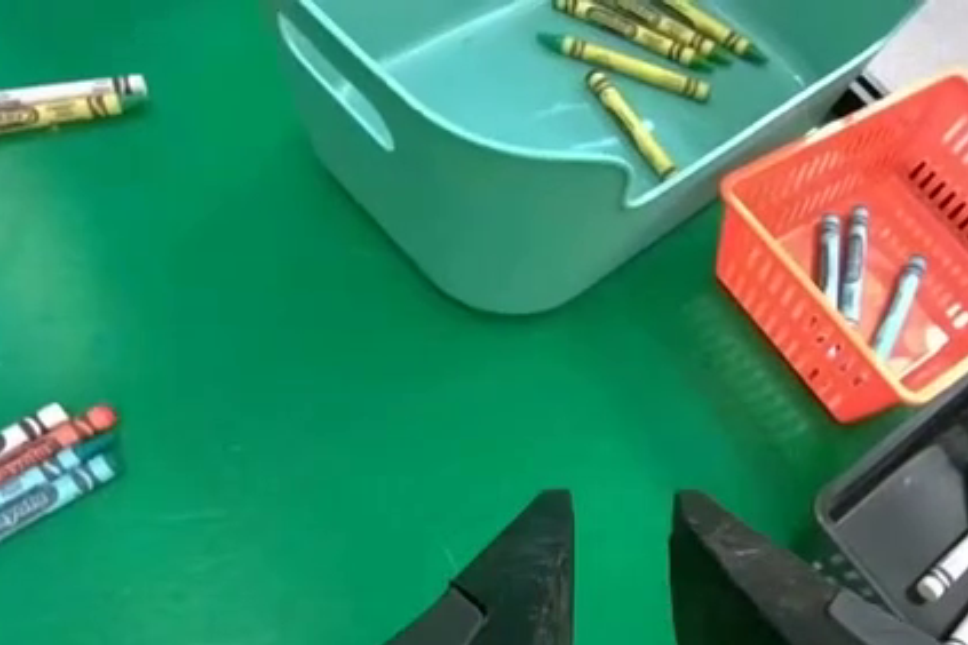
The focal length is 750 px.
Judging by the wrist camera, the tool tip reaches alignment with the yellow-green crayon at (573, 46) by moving up.
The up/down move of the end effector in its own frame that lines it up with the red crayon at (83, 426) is 0.04 meters down.
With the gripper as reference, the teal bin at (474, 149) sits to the left.
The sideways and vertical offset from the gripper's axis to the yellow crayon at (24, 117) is 0.24 meters left and 0.06 meters up.
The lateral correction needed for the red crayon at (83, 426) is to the left.
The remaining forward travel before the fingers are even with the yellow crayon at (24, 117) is 0.24 meters.
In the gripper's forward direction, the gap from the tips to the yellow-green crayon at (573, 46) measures 0.32 meters.
